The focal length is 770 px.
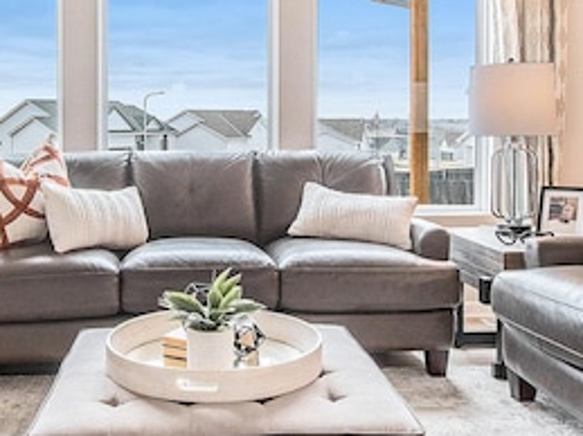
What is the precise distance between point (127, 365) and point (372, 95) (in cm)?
297

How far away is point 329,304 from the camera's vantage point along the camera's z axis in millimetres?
3354

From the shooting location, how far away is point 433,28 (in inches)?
182

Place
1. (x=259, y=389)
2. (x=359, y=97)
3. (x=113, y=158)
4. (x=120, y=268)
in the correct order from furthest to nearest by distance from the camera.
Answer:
1. (x=359, y=97)
2. (x=113, y=158)
3. (x=120, y=268)
4. (x=259, y=389)

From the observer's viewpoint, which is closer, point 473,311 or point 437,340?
point 437,340

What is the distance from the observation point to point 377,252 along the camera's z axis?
3455 mm

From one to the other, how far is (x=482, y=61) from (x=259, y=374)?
3.19 meters

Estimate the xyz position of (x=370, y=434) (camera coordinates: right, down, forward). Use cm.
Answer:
(17, 48, 184)

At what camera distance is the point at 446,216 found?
4647 mm

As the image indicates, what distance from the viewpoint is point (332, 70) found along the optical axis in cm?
451

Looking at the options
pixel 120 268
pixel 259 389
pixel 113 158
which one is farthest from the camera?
pixel 113 158

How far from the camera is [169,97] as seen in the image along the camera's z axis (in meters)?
4.40

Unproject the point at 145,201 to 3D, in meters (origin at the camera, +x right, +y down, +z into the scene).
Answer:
(-0.73, -0.09, 3.81)

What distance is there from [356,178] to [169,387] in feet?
7.44

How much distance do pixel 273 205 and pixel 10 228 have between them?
1310 millimetres

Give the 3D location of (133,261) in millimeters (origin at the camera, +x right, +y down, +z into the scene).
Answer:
(-670, 182, 3254)

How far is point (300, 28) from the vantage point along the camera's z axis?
14.3ft

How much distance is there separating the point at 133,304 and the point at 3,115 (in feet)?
5.72

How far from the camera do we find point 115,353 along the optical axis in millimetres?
2049

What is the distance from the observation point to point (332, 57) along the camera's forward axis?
4.49 meters

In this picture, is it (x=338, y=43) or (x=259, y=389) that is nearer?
(x=259, y=389)

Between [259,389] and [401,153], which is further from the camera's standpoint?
[401,153]

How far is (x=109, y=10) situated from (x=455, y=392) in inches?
106
